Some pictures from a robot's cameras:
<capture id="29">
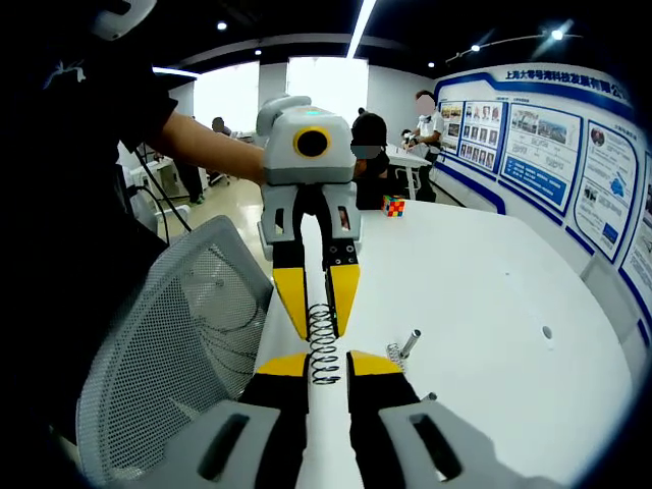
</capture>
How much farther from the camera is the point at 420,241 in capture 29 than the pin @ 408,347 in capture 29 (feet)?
1.0 feet

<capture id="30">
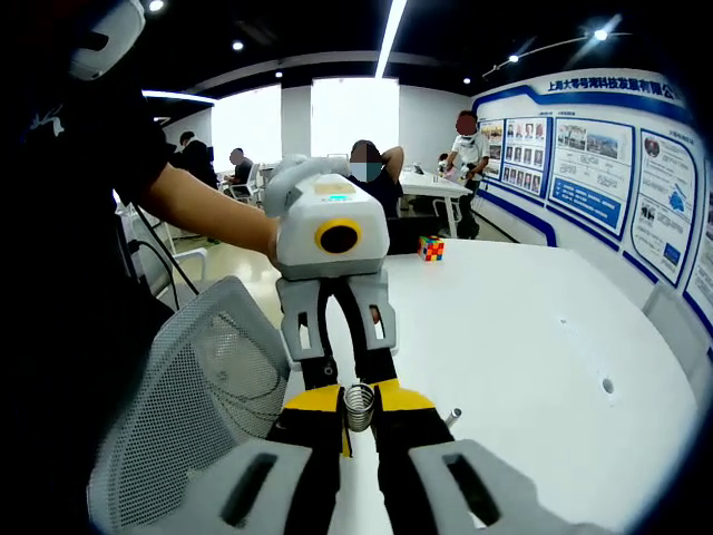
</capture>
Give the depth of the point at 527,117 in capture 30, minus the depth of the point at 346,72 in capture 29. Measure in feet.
-4.1 feet

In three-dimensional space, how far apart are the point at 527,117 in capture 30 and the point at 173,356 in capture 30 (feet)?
12.3 feet

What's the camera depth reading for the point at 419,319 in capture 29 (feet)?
1.1 feet

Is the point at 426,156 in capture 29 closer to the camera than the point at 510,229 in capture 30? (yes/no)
yes

